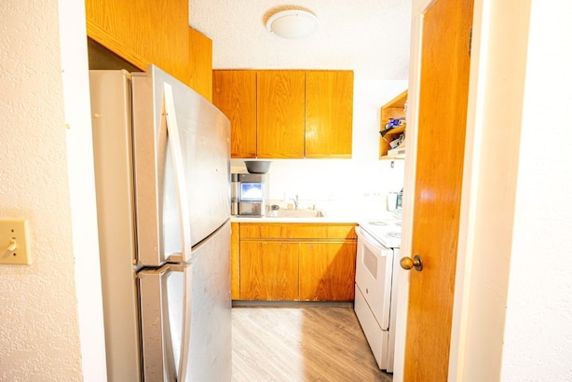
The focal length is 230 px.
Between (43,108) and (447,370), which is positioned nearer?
(43,108)

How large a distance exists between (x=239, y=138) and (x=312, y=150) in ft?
2.38

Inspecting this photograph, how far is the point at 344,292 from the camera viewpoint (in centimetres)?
206

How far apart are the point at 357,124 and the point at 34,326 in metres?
2.60

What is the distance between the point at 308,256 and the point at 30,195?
1825 mm

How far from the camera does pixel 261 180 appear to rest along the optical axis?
2.19 metres

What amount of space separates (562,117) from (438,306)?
599 millimetres

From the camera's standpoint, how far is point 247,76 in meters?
2.23

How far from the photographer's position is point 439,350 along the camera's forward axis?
728 millimetres

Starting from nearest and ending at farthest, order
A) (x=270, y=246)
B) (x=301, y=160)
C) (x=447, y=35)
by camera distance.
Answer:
1. (x=447, y=35)
2. (x=270, y=246)
3. (x=301, y=160)

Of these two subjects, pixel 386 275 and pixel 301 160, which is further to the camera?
pixel 301 160

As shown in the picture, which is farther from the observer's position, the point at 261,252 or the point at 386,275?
the point at 261,252

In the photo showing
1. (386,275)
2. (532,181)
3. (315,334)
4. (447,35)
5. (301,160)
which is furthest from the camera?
(301,160)

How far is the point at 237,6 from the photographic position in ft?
4.62

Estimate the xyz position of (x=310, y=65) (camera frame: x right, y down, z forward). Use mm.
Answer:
(234, -1172, 2161)

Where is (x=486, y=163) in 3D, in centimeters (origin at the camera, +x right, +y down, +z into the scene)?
(49, -7, 55)

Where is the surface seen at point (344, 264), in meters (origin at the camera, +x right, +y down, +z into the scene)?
(0.53, 0.66, 2.06)

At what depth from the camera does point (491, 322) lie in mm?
529

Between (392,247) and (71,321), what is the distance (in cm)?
143

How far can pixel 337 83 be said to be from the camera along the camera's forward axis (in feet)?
7.31

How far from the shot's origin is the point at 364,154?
2.49 meters

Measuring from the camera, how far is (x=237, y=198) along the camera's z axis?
7.26 feet

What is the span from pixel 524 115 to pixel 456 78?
278 millimetres
